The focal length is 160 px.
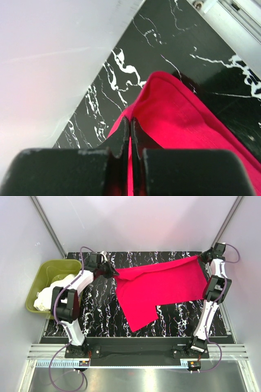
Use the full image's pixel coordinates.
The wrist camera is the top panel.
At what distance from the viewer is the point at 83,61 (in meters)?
0.257

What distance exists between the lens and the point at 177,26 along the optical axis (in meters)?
0.185

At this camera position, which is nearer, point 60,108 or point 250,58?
point 250,58

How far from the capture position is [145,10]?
0.696 ft

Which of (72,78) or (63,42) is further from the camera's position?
(72,78)

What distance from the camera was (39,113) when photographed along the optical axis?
323mm

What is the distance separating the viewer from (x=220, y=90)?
16.4 cm

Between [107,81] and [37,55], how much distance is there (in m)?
0.117

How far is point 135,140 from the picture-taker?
0.298 ft

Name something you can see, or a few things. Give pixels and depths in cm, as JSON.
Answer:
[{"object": "red cloth", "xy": [179, 114], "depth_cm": 19.2}]

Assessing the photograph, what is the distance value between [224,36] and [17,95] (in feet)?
0.952

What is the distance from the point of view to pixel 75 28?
19.9 centimetres

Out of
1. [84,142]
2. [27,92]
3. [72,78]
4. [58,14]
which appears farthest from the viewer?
[84,142]

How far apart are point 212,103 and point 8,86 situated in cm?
26.6

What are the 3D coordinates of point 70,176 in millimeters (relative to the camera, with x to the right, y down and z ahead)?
(-12, 15, 31)

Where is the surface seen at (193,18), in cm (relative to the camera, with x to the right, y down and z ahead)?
(6.7, -8.8, 17.2)

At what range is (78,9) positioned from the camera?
0.180 metres

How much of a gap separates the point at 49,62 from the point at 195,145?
0.221m
